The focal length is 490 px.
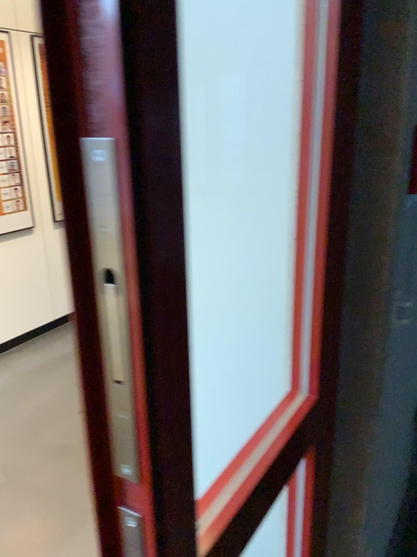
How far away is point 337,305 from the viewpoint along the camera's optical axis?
0.94 metres

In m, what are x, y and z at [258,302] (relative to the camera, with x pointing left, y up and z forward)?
(-0.13, -0.06, 1.28)

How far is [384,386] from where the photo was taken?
104 cm

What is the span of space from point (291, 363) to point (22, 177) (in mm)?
3063

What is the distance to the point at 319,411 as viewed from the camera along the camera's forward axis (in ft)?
3.08

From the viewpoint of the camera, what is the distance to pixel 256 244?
124 centimetres

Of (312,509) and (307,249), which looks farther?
(312,509)

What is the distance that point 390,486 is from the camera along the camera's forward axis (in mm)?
1652

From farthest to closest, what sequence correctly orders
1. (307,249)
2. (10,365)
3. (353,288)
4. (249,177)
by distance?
(10,365)
(249,177)
(353,288)
(307,249)

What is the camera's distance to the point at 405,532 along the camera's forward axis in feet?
6.32

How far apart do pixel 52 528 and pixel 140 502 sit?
1.75 m

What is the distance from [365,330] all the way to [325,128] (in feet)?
1.35

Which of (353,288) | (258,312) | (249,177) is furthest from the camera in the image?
(258,312)

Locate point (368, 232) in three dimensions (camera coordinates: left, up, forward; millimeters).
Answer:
(-297, 84, 918)

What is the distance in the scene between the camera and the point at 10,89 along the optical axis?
10.7ft

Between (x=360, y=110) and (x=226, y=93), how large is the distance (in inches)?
16.3

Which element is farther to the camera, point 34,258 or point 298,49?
point 34,258

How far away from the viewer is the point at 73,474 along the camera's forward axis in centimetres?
231

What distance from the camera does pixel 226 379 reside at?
4.32ft

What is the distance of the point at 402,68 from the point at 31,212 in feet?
10.5

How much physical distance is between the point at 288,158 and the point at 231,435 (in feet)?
2.47

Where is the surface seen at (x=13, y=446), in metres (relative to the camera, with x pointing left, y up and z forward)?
(1.00, -0.86, 2.52)

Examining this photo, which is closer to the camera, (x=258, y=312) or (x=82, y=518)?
(x=258, y=312)
